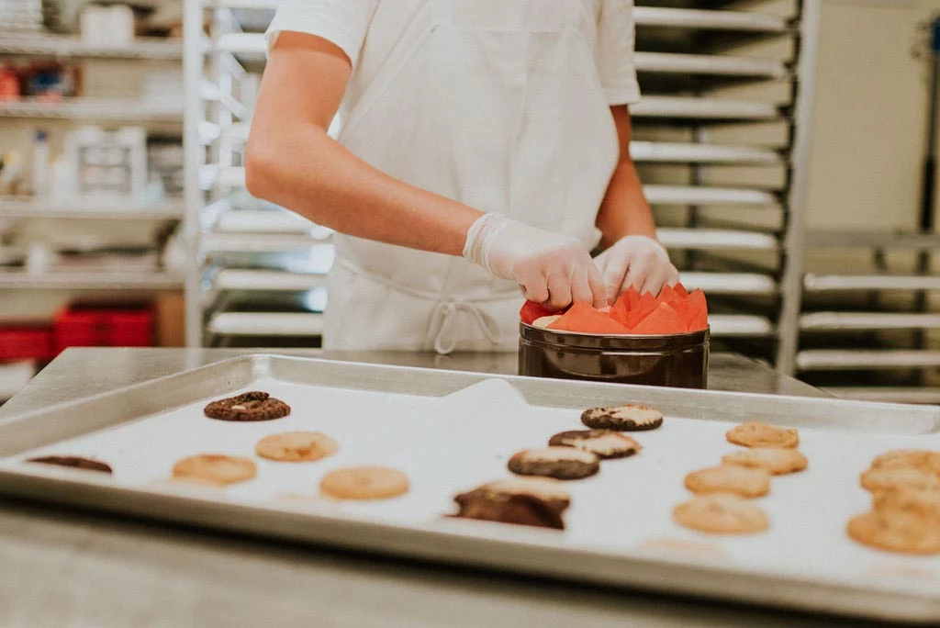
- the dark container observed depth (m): 1.3
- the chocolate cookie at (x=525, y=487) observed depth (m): 1.0
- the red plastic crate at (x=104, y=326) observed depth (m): 3.3
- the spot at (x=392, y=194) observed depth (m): 1.5
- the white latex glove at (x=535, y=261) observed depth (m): 1.4
